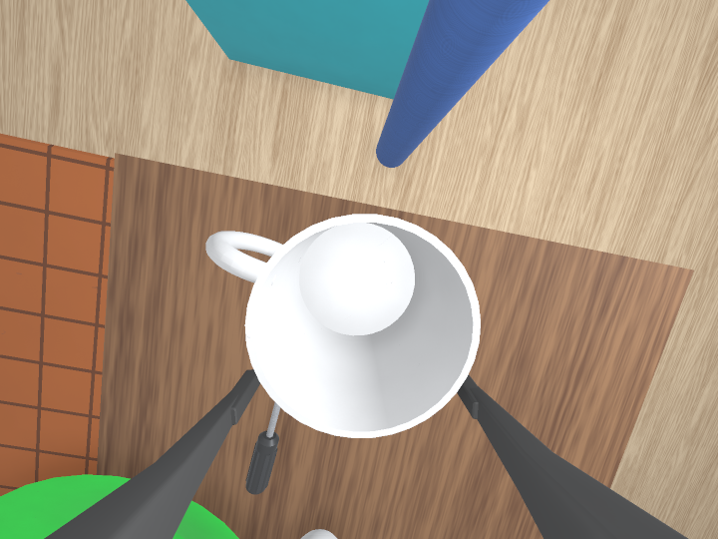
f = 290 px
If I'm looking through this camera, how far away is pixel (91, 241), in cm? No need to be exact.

20 centimetres.

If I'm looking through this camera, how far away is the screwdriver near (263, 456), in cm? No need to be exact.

21 centimetres.

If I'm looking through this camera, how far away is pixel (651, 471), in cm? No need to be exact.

102 centimetres.

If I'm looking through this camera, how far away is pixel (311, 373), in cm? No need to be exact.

15 centimetres.

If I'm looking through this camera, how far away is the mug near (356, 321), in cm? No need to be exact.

21 centimetres.

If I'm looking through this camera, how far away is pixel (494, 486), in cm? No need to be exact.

25 centimetres.

